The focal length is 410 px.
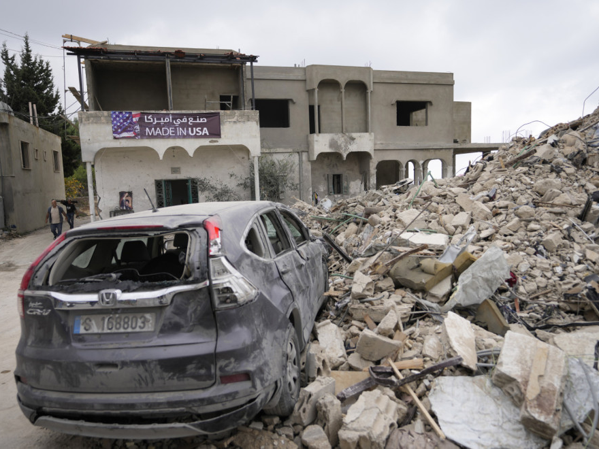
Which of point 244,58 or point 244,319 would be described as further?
point 244,58

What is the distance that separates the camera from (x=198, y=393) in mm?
2374

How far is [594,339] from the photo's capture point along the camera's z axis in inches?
150

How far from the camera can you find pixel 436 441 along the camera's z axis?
117 inches

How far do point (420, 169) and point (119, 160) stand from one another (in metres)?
15.8

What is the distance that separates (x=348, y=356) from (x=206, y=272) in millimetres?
2121

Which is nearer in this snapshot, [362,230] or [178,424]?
[178,424]

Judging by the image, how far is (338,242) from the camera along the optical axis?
9.48 metres

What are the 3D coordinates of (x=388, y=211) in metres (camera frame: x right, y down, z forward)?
(2.09, -0.30, 9.76)

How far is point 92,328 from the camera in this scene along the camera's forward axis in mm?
2487

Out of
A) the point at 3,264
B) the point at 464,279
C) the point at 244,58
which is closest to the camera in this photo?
the point at 464,279

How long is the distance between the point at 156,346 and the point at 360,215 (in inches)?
331

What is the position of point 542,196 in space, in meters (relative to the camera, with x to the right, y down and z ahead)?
(4.83, -0.56, 8.30)

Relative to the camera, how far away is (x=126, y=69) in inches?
708

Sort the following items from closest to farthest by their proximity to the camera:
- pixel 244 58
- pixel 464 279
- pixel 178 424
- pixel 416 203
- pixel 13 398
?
1. pixel 178 424
2. pixel 13 398
3. pixel 464 279
4. pixel 416 203
5. pixel 244 58

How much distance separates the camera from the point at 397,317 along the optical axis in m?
4.31

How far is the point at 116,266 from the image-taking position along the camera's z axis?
3.56 meters

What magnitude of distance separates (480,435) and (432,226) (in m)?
5.03

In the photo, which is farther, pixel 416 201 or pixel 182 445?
pixel 416 201

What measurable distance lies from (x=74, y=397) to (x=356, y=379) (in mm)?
2203

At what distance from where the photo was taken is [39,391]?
253cm

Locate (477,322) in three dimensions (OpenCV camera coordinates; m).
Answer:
(2.04, 1.13, 4.78)

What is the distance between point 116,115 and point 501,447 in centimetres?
1580
